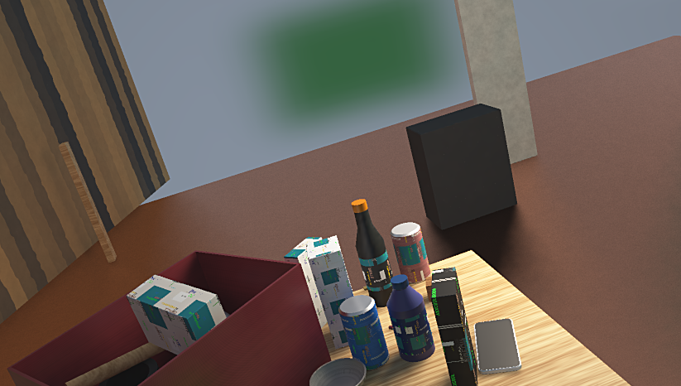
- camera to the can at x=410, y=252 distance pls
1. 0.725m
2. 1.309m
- 2
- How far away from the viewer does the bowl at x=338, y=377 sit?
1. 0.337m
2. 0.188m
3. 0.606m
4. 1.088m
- 4
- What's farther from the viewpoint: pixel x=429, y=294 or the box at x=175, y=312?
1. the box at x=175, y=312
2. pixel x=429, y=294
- 2
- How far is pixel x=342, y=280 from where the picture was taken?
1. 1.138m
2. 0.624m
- 1
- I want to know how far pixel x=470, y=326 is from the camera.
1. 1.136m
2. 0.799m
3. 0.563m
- 1
